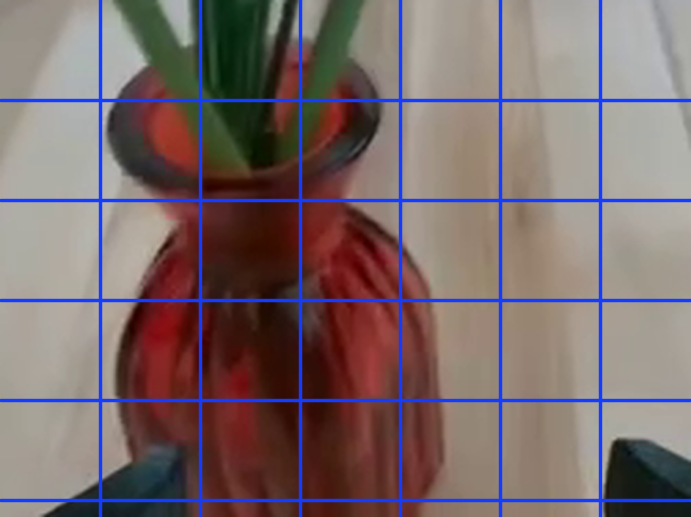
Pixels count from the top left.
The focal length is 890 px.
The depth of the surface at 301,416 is 14.5 centimeters.
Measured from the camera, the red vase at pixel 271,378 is 14.3 centimeters away.
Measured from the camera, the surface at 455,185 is 27.6 centimeters away.
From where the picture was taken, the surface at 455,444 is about 21.2 centimeters away.
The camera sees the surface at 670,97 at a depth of 30.3 centimeters.
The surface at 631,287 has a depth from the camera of 24.5 centimeters.
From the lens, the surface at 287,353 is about 14.2 centimeters away.
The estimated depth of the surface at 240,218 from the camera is 12.6 centimeters.
